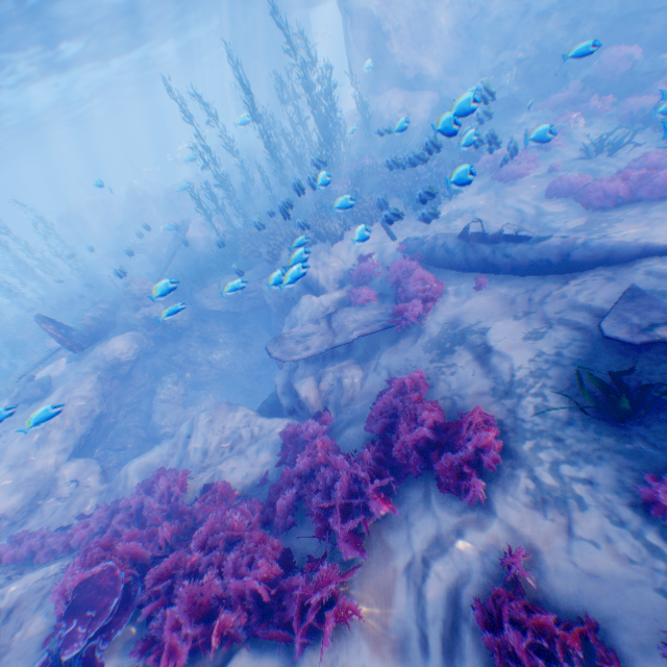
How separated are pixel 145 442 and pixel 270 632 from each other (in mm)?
12755

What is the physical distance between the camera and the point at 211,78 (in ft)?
205

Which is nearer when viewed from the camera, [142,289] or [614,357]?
[614,357]

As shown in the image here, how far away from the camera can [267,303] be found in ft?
53.4

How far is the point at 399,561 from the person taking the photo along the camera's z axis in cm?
429

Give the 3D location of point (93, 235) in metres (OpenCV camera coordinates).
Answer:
(-25.64, -10.51, 35.59)

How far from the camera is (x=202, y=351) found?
16.8 m

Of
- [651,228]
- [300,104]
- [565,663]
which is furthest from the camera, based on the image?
[300,104]

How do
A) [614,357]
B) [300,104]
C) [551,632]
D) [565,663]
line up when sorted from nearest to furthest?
[565,663] → [551,632] → [614,357] → [300,104]

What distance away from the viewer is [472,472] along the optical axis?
4324mm

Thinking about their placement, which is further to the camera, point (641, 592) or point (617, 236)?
point (617, 236)

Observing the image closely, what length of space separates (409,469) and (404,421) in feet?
2.47

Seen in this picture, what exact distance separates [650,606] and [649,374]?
2.64m

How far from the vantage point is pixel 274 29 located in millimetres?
28266

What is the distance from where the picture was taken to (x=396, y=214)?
30.1ft

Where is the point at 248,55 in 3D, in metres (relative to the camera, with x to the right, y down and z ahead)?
(-8.14, -26.62, 31.97)

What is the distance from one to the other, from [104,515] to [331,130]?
1829 centimetres

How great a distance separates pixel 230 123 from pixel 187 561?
76855 mm

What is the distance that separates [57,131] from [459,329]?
59502mm

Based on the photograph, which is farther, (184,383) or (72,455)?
(184,383)

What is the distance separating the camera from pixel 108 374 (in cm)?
1416

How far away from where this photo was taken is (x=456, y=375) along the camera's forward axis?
643 centimetres

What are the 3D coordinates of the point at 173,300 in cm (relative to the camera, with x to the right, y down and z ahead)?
(-838, -172, 1747)
